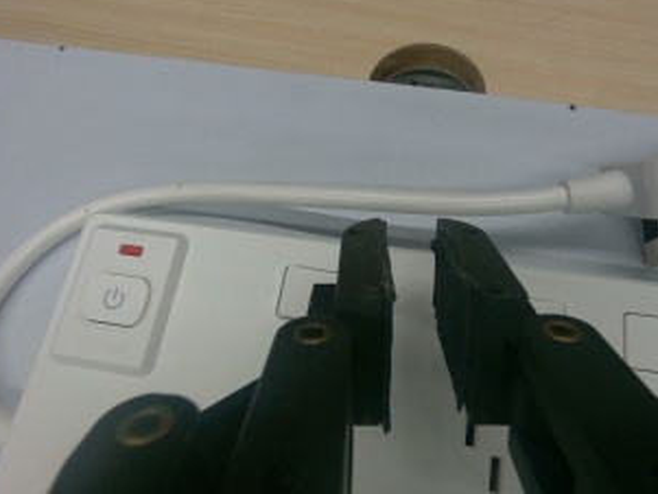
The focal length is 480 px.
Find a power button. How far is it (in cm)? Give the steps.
Position in the image: (112, 304)
Endpoints: (111, 324), (119, 277)
Apparent size = √((119 − 111)² + (324 − 277)²) = 48 px
True size ≈ 1.3 cm
Distance = focal length × true size ÷ apparent size = 480 × 1.3 ÷ 48 = 13.0 cm
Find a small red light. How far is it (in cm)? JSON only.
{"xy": [132, 250], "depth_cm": 13.1}
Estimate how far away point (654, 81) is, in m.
0.196
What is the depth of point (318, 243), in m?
0.129
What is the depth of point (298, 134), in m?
0.171
